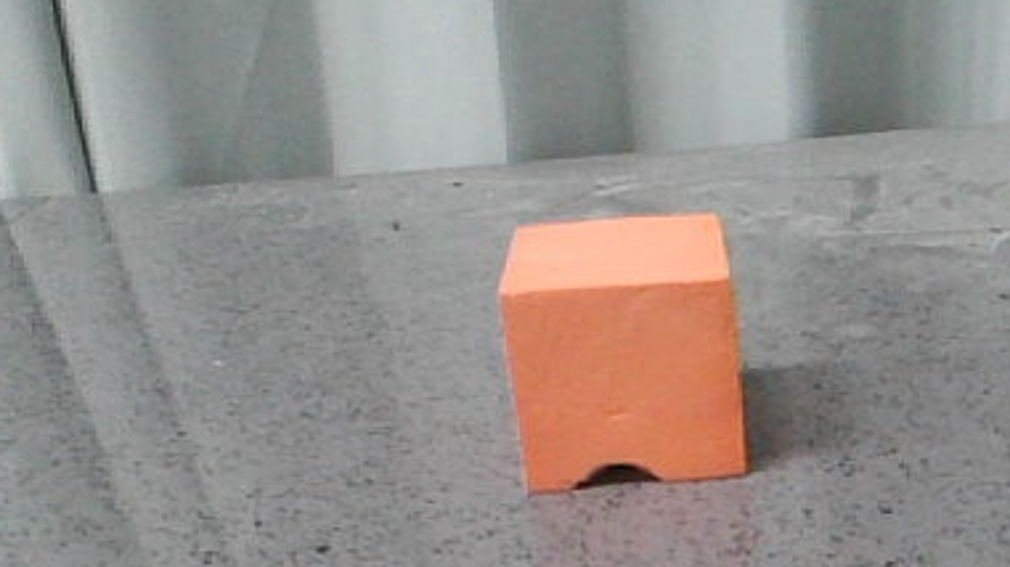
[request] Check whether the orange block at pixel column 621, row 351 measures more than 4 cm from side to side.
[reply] Yes.
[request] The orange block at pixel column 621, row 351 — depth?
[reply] 35 cm.
